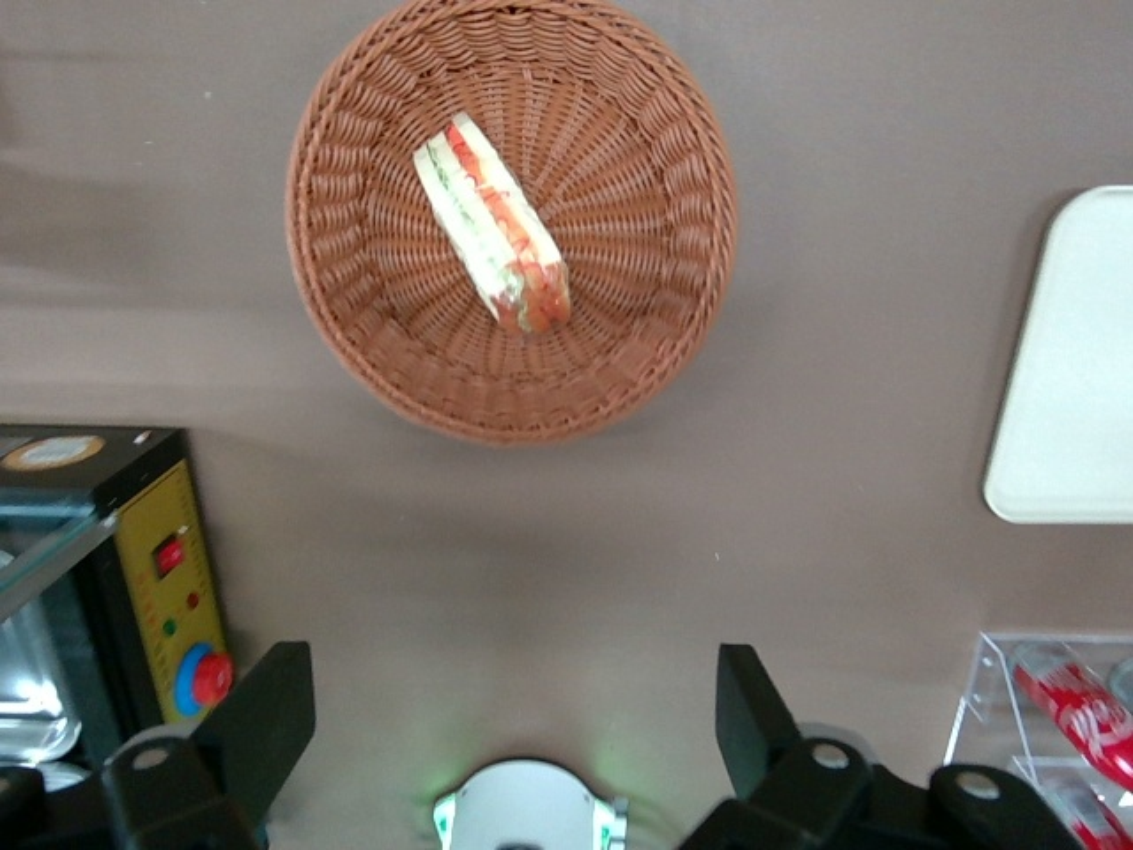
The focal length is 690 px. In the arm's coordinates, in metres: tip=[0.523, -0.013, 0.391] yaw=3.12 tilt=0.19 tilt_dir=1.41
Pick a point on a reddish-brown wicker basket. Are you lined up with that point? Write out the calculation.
Reddish-brown wicker basket: at (604, 124)
Where the gripper would land: (564, 332)
Gap right in the image ≈ 0.028 m
Gap up in the image ≈ 0.143 m
Image right, in the arm's axes = (cos(yaw), sin(yaw)) = (cos(3.12), sin(3.12)) = (-1.000, 0.022)
Image up, in the arm's axes = (-sin(yaw), cos(yaw)) = (-0.022, -1.000)
Move = gap right × image right + gap up × image up = 0.028 × (-1.000, 0.022) + 0.143 × (-0.022, -1.000) = (-0.031, -0.142) m
Goal = tip + move = (0.523, -0.013) + (-0.031, -0.142) = (0.492, -0.155) m
Length of the move = √((-0.031)² + (-0.142)²) = 0.145 m
Lined up (within 0.02 m)? 0.145 ≥ 0.02, so no
